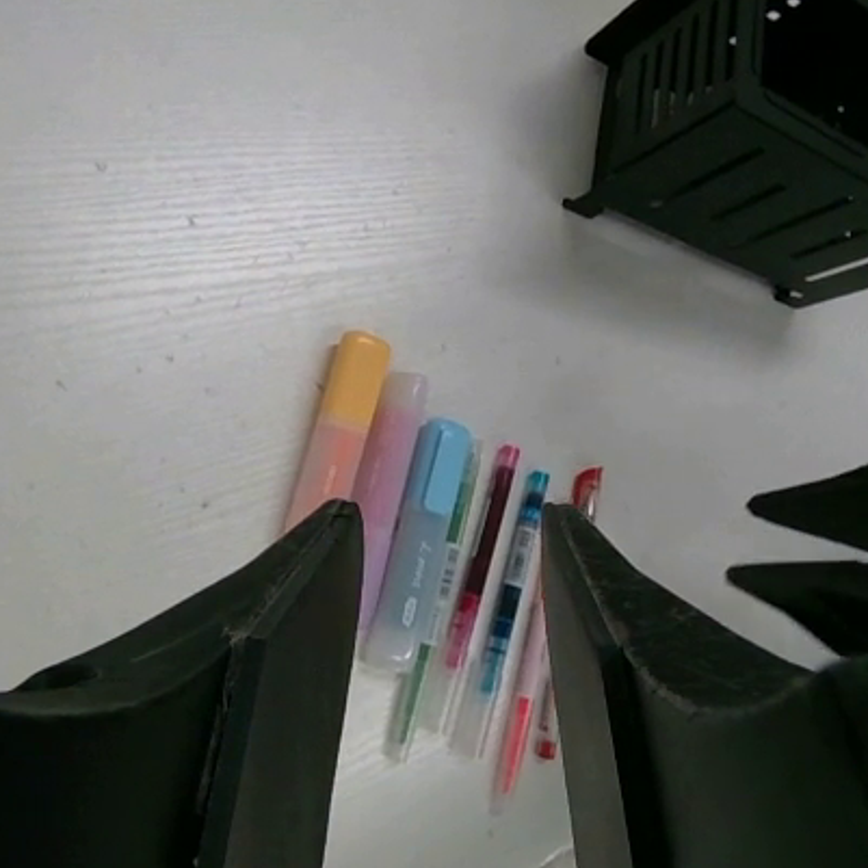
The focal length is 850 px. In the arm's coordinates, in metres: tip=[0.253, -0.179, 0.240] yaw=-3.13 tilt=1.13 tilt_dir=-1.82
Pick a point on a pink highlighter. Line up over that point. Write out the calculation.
Pink highlighter: pixel (397, 423)
Where the gripper would land: (198, 552)
Gap right in the image ≈ 0.082 m
Gap up in the image ≈ 0.058 m
Image right, in the arm's axes = (cos(yaw), sin(yaw)) = (cos(-3.13), sin(-3.13)) = (-1.000, -0.012)
Image up, in the arm's axes = (-sin(yaw), cos(yaw)) = (0.012, -1.000)
Move = gap right × image right + gap up × image up = 0.082 × (-1.000, -0.012) + 0.058 × (0.012, -1.000) = (-0.081, -0.059) m
Target = tip + move = (0.253, -0.179) + (-0.081, -0.059) = (0.172, -0.238) m
Length of the move = √((-0.081)² + (-0.059)²) = 0.100 m
Already lined up (within 0.02 m)? 0.100 ≥ 0.02, so no
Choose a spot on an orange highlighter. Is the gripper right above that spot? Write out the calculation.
Orange highlighter: pixel (358, 371)
Where the gripper would land: (198, 552)
Gap right in the image ≈ 0.061 m
Gap up in the image ≈ 0.079 m
Image right, in the arm's axes = (cos(yaw), sin(yaw)) = (cos(-3.13), sin(-3.13)) = (-1.000, -0.012)
Image up, in the arm's axes = (-sin(yaw), cos(yaw)) = (0.012, -1.000)
Move = gap right × image right + gap up × image up = 0.061 × (-1.000, -0.012) + 0.079 × (0.012, -1.000) = (-0.060, -0.080) m
Target = tip + move = (0.253, -0.179) + (-0.060, -0.080) = (0.193, -0.259) m
Length of the move = √((-0.060)² + (-0.080)²) = 0.100 m
Lined up (within 0.02 m)? 0.100 ≥ 0.02, so no
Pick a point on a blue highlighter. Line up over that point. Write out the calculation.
Blue highlighter: pixel (444, 444)
Where the gripper would land: (198, 552)
Gap right in the image ≈ 0.106 m
Gap up in the image ≈ 0.050 m
Image right, in the arm's axes = (cos(yaw), sin(yaw)) = (cos(-3.13), sin(-3.13)) = (-1.000, -0.012)
Image up, in the arm's axes = (-sin(yaw), cos(yaw)) = (0.012, -1.000)
Move = gap right × image right + gap up × image up = 0.106 × (-1.000, -0.012) + 0.050 × (0.012, -1.000) = (-0.105, -0.051) m
Target = tip + move = (0.253, -0.179) + (-0.105, -0.051) = (0.148, -0.230) m
Length of the move = √((-0.105)² + (-0.051)²) = 0.117 m
Already lined up (within 0.02 m)? 0.117 ≥ 0.02, so no
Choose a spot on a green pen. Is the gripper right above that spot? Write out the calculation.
Green pen: pixel (412, 685)
Where the gripper would land: (198, 552)
Gap right in the image ≈ 0.097 m
Gap up in the image ≈ -0.059 m
Image right, in the arm's axes = (cos(yaw), sin(yaw)) = (cos(-3.13), sin(-3.13)) = (-1.000, -0.012)
Image up, in the arm's axes = (-sin(yaw), cos(yaw)) = (0.012, -1.000)
Move = gap right × image right + gap up × image up = 0.097 × (-1.000, -0.012) + (-0.059) × (0.012, -1.000) = (-0.098, 0.058) m
Target = tip + move = (0.253, -0.179) + (-0.098, 0.058) = (0.155, -0.121) m
Length of the move = √((-0.098)² + 0.058²) = 0.114 m
Lined up (within 0.02 m)? 0.114 ≥ 0.02, so no
